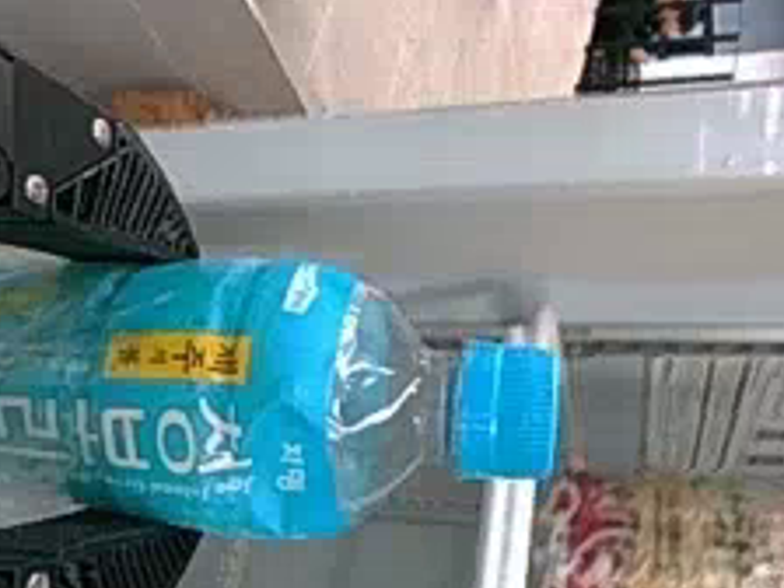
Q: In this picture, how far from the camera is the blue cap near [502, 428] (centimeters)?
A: I'd estimate 16.7 cm.
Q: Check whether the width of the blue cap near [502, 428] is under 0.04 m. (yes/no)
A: Yes
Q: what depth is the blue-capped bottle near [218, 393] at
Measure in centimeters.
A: That's 14.5 cm.
